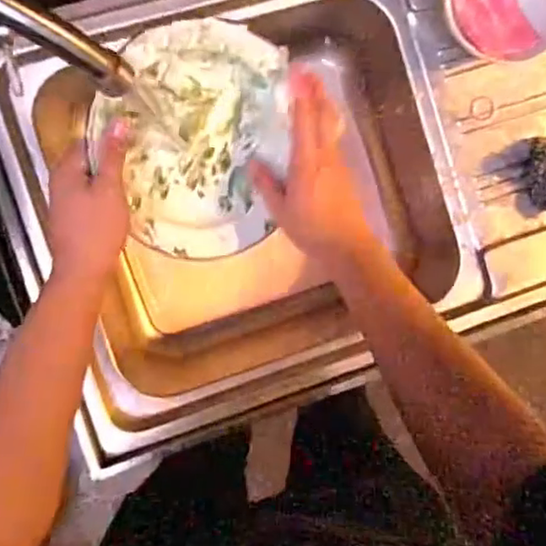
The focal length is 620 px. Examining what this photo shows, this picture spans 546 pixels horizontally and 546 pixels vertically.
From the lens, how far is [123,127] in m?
0.517

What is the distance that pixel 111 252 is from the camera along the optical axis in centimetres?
50.8

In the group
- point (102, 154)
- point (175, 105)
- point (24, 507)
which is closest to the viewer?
point (24, 507)

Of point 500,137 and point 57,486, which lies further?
point 500,137

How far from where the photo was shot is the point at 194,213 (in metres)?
0.604

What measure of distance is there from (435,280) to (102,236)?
0.583 m

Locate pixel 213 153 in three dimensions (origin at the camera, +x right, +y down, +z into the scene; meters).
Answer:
(-0.057, -0.117, 0.597)

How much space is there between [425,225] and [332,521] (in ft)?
1.561

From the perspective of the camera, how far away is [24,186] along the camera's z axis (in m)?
0.657

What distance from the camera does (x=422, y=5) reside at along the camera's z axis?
2.299 feet

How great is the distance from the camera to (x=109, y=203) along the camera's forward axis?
0.516 m

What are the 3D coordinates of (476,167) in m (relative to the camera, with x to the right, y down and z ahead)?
(0.245, -0.127, 0.730)

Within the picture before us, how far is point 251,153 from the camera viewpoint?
0.621 m

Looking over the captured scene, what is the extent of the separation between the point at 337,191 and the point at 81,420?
0.364 m

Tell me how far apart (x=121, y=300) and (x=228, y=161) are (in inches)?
12.00

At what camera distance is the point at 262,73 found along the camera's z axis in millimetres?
578

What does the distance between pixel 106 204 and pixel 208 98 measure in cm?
15.6

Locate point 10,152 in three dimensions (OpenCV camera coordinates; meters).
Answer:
(-0.272, -0.126, 0.651)

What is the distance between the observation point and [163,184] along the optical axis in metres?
0.582

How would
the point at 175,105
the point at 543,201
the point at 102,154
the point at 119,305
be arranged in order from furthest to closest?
the point at 119,305 → the point at 543,201 → the point at 175,105 → the point at 102,154

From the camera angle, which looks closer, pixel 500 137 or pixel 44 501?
pixel 44 501

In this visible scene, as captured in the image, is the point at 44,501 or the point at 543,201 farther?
the point at 543,201

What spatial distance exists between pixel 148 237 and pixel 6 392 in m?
0.183
